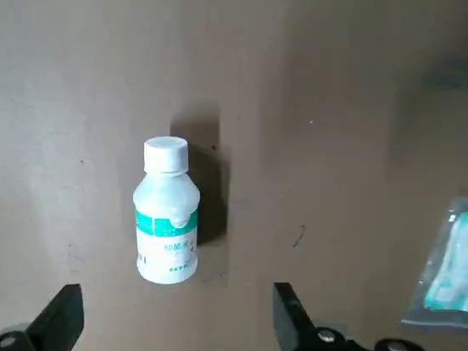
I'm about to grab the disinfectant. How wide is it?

roughly 1.6 in

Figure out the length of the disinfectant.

roughly 4.1 in

